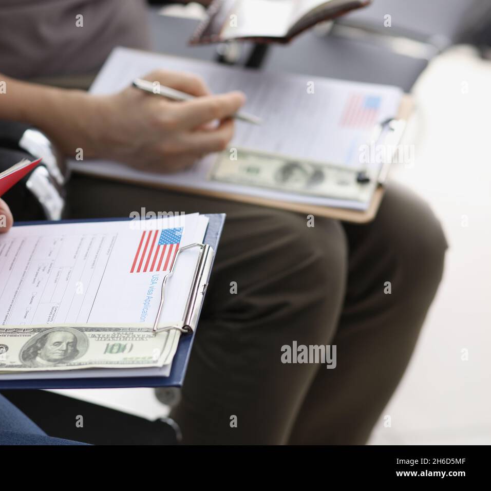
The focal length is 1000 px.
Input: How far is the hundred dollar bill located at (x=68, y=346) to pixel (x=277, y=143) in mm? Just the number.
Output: 373
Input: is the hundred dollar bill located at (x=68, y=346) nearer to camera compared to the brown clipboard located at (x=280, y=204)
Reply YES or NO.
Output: YES
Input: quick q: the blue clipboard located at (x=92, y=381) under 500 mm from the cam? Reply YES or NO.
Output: NO
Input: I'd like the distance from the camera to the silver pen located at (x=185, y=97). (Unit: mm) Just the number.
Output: 945
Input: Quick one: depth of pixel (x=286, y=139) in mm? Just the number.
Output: 976
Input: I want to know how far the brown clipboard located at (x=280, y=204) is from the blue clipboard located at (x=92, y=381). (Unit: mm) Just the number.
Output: 327
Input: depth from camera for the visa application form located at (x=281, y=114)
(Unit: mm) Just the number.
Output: 1008
